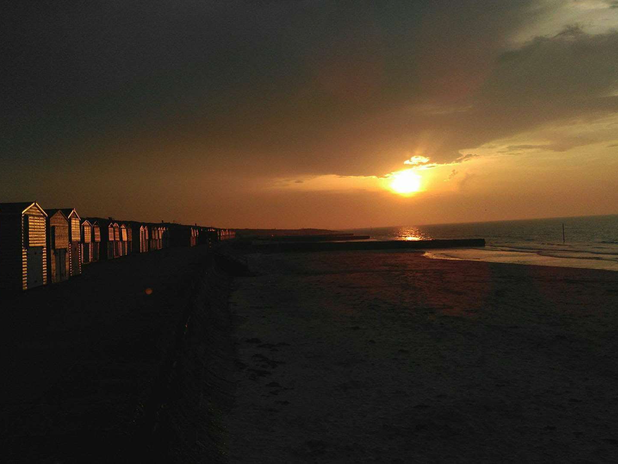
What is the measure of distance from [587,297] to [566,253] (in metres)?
45.0

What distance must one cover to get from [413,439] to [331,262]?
144 ft

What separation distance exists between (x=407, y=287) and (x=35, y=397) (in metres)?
24.4

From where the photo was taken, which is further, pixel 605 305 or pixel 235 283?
pixel 235 283

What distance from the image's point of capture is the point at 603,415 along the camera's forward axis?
32.1 ft

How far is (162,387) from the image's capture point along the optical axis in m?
7.68

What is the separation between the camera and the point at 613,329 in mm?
17273

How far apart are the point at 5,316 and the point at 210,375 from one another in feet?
31.2

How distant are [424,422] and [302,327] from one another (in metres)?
8.71

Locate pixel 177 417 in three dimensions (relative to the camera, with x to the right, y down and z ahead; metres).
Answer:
(-2.37, 3.33, 7.52)

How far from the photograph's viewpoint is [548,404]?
10288 mm

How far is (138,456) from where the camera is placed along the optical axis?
211 inches

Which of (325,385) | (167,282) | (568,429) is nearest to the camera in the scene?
(568,429)

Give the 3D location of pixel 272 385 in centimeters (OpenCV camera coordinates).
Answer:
(-96, 395, 1103)

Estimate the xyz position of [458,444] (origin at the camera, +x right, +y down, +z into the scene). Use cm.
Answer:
(278, 400, 837)

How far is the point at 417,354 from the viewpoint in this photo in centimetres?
1391

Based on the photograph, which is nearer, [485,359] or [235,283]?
[485,359]

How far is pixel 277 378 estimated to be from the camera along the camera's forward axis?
11538mm

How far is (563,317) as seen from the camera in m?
19.4

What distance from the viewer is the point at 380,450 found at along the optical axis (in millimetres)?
8045

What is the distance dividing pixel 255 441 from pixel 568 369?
367 inches

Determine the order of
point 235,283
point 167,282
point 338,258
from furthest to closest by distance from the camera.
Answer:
point 338,258
point 235,283
point 167,282

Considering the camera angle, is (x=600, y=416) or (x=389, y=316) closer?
(x=600, y=416)
